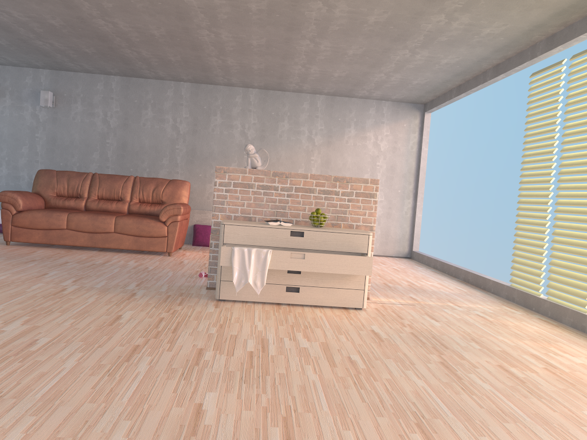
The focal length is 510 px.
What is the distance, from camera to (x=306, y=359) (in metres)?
2.67

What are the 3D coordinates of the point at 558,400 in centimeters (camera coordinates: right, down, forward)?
(123, 84, 236)

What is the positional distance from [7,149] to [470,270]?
6.84 metres

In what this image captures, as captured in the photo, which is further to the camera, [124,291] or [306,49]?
[306,49]

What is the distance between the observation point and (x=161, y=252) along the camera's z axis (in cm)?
656

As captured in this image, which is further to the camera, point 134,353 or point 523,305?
point 523,305

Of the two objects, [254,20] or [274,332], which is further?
[254,20]

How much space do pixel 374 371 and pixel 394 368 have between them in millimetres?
131

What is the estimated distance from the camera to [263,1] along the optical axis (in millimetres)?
4289

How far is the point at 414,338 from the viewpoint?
327cm

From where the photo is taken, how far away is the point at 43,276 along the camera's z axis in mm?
4358

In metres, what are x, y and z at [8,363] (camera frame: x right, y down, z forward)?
(-1.28, 0.65, 2.29)

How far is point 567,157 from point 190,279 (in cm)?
346

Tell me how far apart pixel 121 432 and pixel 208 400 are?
403 mm

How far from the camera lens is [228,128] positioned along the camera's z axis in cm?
789

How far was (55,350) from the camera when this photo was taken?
98.8 inches

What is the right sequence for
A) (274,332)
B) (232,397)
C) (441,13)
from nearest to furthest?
(232,397) → (274,332) → (441,13)

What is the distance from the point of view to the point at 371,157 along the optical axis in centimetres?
806

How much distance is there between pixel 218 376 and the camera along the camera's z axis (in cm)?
233

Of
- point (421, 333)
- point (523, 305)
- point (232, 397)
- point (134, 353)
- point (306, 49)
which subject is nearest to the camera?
point (232, 397)

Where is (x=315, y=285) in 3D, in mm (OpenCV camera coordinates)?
(171, 509, 3946)

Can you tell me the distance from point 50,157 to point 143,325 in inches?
223

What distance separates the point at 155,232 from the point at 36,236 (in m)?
1.40
